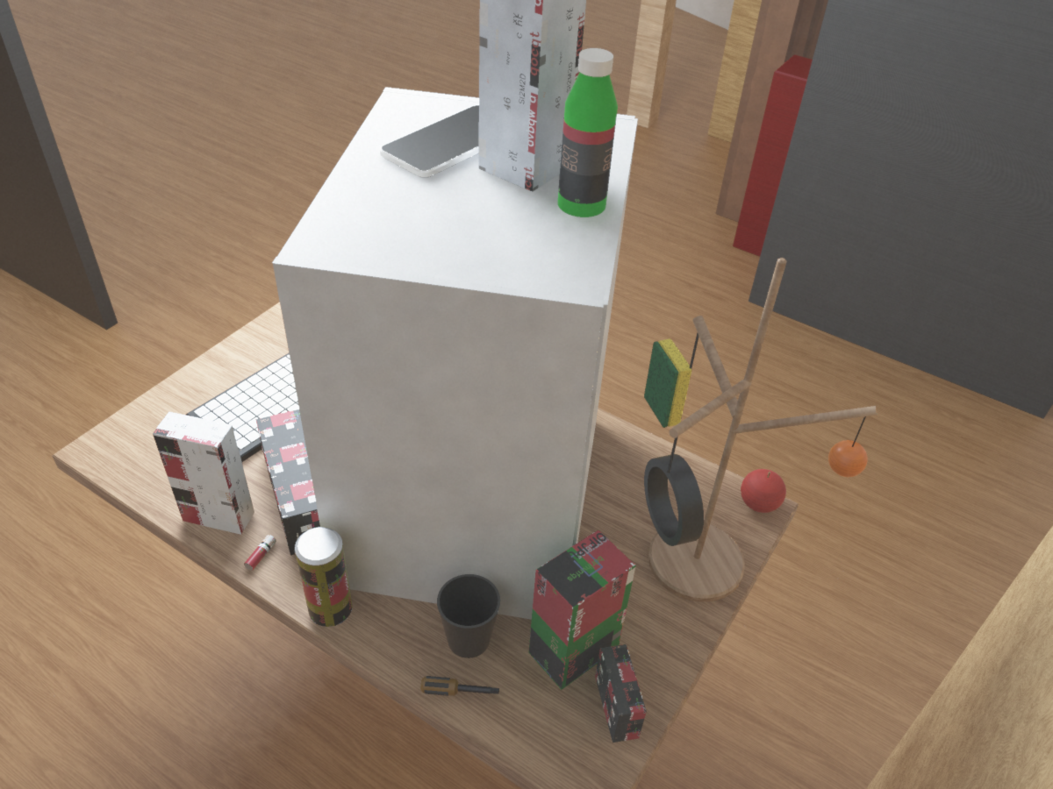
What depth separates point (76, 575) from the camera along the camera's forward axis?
189.0 centimetres

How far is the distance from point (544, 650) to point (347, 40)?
354.3 cm

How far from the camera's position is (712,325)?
2.60 meters

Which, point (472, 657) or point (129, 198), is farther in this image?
point (129, 198)

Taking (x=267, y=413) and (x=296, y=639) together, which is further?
(x=296, y=639)

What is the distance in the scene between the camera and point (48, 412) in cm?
223.1

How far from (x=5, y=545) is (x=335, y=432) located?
138.9 cm

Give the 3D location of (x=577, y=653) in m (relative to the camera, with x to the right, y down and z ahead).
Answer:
(0.058, 0.292, 1.013)

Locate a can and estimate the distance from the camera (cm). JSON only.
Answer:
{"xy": [324, 576], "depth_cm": 102.0}

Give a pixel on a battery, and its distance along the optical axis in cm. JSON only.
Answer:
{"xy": [260, 552], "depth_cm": 115.3}

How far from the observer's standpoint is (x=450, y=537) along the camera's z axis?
102.8cm

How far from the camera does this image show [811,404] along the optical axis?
2.37 meters

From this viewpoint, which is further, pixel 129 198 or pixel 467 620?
pixel 129 198

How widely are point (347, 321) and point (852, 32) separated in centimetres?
174.7

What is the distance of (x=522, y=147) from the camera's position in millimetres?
881

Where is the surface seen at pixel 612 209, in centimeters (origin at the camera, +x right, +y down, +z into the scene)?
(8.5, -18.2, 88.8)

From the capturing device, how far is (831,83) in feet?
7.18

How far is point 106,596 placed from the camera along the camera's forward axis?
1856 mm

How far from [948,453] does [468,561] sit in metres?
1.65
